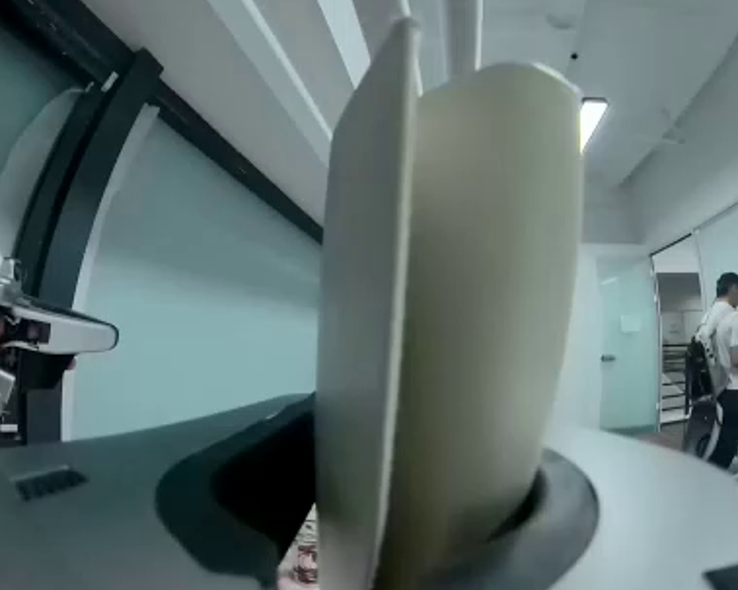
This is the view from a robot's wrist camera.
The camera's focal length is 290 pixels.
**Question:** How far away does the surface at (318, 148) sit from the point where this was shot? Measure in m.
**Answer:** 0.871 metres.

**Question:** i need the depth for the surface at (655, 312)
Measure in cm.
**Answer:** 258.3 centimetres.

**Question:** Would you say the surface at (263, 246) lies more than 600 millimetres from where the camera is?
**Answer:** Yes.

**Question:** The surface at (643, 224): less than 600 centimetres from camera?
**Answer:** Yes.

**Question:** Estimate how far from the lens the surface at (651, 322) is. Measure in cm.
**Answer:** 258.8 centimetres.

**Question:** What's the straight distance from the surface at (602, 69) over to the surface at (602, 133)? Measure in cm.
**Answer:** 84.1 centimetres.

